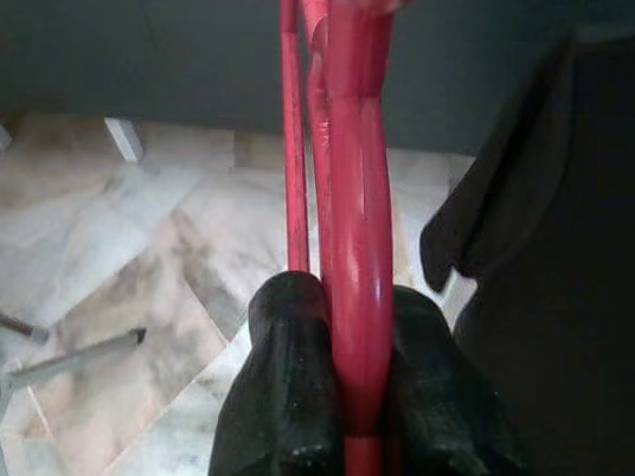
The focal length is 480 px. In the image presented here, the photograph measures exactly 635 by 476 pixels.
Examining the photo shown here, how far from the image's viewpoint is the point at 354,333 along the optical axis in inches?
2.56

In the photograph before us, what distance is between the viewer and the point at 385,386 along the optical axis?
0.067m

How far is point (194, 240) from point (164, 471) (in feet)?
1.454

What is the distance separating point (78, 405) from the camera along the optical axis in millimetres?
803

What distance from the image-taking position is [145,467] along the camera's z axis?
74.2 centimetres

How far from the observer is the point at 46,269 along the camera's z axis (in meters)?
0.969

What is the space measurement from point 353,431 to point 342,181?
0.115ft

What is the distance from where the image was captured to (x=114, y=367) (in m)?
0.839

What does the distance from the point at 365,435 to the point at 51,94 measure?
3.378 ft

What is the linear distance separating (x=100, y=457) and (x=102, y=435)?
0.035 metres

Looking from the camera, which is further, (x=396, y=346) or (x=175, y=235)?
(x=175, y=235)

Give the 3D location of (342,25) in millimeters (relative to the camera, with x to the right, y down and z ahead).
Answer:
(3, -27, 63)

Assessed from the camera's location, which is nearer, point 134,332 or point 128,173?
point 134,332

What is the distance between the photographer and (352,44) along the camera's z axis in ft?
0.209

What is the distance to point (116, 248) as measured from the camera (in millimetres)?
992

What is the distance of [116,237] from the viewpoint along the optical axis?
1.007m

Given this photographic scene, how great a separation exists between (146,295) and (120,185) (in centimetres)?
31.9

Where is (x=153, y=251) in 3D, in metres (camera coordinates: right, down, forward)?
(-0.339, 0.029, 0.981)

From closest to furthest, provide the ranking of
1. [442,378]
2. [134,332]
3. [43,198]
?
[442,378]
[134,332]
[43,198]

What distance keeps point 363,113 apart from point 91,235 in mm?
1066

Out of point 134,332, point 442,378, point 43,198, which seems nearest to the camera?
point 442,378

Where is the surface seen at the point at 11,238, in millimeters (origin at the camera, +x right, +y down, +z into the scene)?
(-672, 1, 1024)

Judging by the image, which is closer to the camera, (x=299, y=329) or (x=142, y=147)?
(x=299, y=329)
